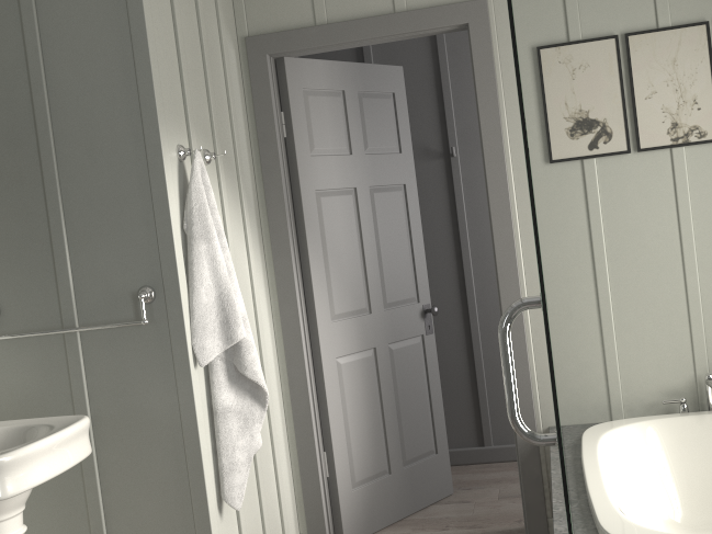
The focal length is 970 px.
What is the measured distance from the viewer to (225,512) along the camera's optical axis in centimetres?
328

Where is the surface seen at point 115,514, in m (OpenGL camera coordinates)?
(-0.79, -0.81, -3.18)

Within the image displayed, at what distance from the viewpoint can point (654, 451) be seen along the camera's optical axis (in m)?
1.04

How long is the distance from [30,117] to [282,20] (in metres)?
1.27

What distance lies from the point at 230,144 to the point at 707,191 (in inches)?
116

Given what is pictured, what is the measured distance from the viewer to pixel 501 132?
386 cm

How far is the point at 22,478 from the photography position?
2459 mm

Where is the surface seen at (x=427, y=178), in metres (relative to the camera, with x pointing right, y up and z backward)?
(0.39, 0.48, -5.25)

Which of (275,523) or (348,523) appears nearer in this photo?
(275,523)

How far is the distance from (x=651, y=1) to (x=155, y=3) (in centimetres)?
244

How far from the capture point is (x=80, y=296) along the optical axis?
315 cm

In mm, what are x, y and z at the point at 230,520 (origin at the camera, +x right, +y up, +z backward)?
(-429, -867, -3321)

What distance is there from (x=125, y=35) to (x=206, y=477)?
143cm

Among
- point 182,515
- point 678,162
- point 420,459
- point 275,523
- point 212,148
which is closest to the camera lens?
point 678,162

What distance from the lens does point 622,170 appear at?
102 centimetres

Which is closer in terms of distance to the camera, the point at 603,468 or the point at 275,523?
the point at 603,468

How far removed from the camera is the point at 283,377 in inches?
161

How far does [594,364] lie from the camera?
41.0 inches

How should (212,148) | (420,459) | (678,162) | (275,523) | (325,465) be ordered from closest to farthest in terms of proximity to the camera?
1. (678,162)
2. (212,148)
3. (275,523)
4. (325,465)
5. (420,459)

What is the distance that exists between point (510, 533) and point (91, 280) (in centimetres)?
207

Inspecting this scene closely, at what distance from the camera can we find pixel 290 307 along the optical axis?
4061 millimetres

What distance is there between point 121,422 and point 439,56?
2873 mm
